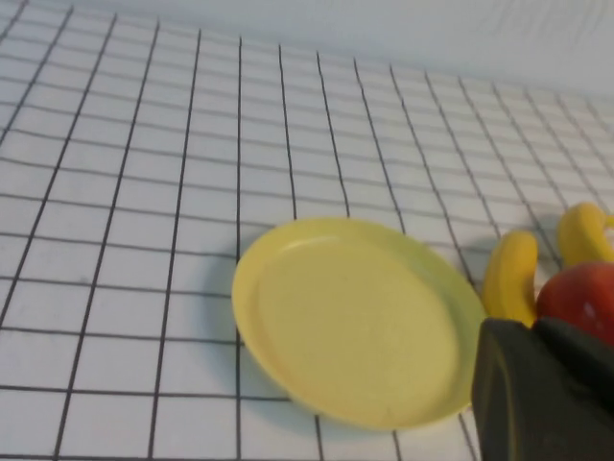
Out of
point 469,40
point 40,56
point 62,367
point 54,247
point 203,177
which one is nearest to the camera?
point 62,367

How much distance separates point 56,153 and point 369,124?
1.017ft

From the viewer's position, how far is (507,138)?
0.636 metres

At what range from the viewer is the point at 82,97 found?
1.808 feet

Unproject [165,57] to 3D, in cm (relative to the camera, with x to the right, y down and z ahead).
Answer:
(-15.1, -19.9, 64.0)

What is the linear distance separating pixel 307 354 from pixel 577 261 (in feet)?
0.832

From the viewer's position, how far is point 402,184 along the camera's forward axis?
0.544 m

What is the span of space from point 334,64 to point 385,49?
0.087 m

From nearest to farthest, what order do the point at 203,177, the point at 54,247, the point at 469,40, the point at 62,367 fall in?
the point at 62,367
the point at 54,247
the point at 203,177
the point at 469,40

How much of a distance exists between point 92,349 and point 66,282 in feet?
0.188

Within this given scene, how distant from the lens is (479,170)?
0.581 metres

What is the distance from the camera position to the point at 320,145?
56.8 centimetres

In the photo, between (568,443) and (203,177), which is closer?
(568,443)

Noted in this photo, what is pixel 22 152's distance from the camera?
474 mm

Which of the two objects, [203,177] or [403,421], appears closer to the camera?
[403,421]

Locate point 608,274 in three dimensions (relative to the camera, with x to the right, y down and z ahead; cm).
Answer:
(20.9, 2.4, 40.1)

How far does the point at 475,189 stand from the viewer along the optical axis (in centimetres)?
55.6

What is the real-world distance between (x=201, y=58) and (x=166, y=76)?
0.200ft

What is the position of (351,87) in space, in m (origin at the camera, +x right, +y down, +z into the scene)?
(0.055, -0.173, 0.667)

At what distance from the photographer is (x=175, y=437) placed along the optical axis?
0.329m

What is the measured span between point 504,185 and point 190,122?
12.19 inches

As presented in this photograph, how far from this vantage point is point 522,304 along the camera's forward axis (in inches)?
15.91

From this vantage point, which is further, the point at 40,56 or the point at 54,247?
the point at 40,56
